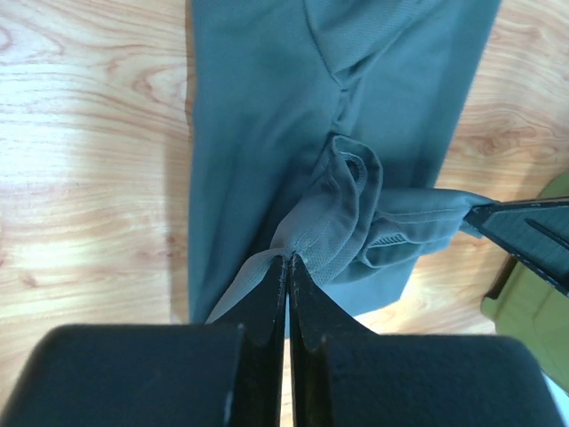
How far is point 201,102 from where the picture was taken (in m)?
0.18

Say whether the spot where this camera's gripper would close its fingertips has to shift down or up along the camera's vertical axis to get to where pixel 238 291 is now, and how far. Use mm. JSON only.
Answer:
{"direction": "down", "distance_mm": 19}

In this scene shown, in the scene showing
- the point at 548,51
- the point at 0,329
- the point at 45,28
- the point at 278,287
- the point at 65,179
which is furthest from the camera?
the point at 548,51

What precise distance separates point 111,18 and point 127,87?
0.099ft

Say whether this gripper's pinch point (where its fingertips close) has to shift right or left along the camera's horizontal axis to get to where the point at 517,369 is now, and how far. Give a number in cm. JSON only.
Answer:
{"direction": "right", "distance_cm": 2.1}

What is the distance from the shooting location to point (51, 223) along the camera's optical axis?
184 millimetres

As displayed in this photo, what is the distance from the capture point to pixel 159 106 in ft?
0.59

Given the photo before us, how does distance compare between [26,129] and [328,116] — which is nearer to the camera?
[26,129]

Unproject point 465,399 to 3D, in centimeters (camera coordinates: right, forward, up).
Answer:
(1.5, 2.9, -1.6)

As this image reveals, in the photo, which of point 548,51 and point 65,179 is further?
point 548,51

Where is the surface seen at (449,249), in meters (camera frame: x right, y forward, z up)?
(0.169, 0.368, -0.036)

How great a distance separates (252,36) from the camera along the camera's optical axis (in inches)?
6.81

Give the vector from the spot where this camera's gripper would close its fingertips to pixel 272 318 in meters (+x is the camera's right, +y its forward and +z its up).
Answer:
(-0.003, -0.068, -0.003)

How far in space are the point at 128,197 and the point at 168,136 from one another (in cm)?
4.1

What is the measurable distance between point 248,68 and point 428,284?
307 millimetres

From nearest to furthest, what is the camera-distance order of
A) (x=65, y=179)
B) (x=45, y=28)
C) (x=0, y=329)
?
(x=45, y=28) → (x=65, y=179) → (x=0, y=329)

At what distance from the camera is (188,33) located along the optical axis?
6.74 inches

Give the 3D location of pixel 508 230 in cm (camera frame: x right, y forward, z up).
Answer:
(14.5, 22.9, -1.0)

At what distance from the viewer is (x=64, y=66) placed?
0.511ft

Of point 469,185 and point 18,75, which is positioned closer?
point 18,75

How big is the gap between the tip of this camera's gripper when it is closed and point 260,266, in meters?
0.03

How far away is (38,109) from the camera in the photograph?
159mm

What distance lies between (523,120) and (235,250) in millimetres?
292

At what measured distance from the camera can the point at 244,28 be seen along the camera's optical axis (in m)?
0.17

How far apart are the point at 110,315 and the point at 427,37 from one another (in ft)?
0.91

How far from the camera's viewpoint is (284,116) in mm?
200

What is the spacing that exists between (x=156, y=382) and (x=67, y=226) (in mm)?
193
